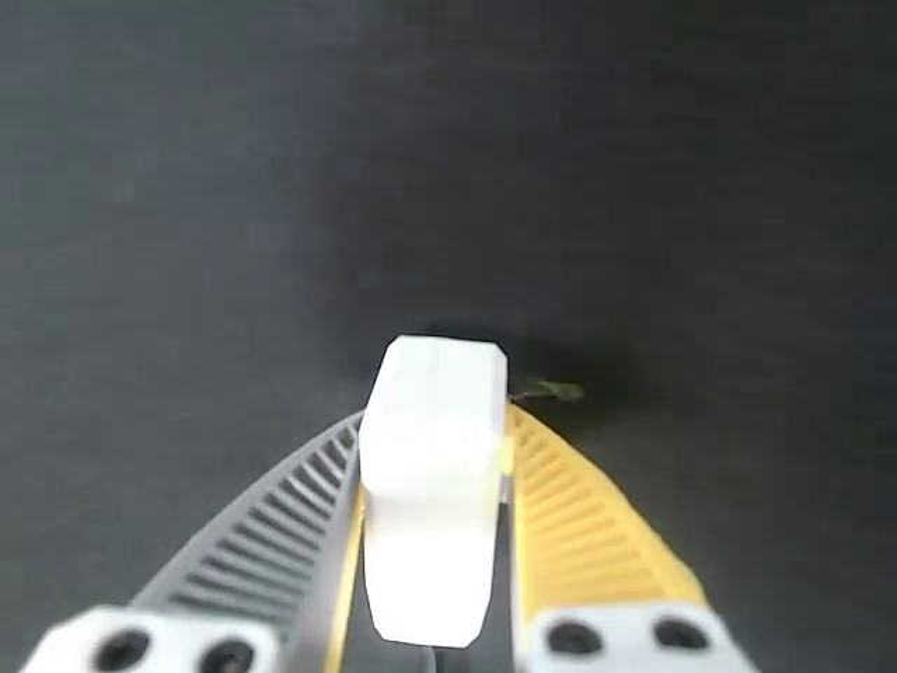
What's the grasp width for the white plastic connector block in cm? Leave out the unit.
2.2
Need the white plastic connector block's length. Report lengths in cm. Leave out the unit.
5.9
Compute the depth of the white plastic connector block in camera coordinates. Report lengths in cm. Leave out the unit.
10.5
